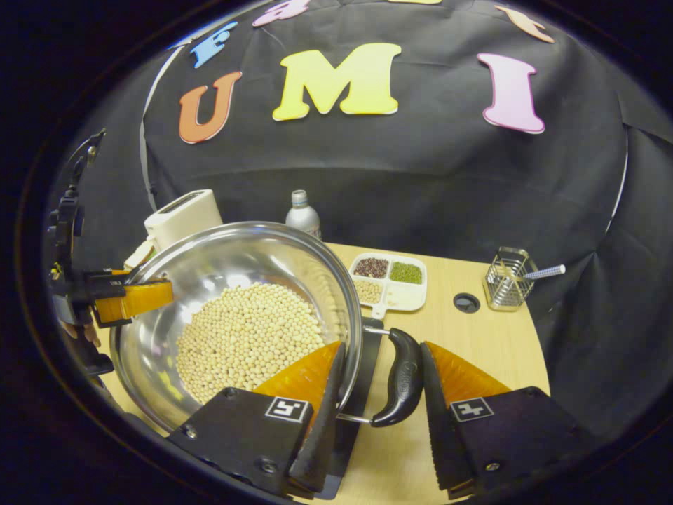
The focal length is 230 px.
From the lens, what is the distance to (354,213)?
64.3 centimetres

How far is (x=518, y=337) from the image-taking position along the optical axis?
0.26m

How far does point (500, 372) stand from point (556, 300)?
0.64m

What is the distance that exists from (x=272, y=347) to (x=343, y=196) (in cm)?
52.0

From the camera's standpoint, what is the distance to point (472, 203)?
0.49m

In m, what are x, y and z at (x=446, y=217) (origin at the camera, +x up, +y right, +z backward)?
(0.109, 0.292, -0.548)

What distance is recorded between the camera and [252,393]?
7.2 cm

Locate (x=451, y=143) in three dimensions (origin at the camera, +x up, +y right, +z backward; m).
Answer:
(0.306, 0.262, -0.432)

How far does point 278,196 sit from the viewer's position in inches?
27.02

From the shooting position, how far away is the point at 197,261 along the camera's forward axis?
0.25m

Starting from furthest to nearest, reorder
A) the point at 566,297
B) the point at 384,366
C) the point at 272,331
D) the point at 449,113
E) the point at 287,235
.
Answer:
the point at 566,297 > the point at 449,113 > the point at 384,366 > the point at 287,235 > the point at 272,331

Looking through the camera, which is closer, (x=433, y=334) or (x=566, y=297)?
(x=433, y=334)

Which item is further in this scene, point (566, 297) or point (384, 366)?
point (566, 297)

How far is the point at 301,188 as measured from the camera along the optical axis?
0.65 metres

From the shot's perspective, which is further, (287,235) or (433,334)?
(433,334)

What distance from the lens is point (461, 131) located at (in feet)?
1.32

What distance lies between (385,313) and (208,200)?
590mm

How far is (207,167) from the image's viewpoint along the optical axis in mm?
654

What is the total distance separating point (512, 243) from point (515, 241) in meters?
0.01

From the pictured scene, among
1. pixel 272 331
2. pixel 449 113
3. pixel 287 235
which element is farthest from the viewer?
pixel 449 113

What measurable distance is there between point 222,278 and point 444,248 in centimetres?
57.7

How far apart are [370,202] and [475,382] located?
580 mm

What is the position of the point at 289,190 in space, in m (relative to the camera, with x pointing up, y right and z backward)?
(0.215, -0.152, -0.663)
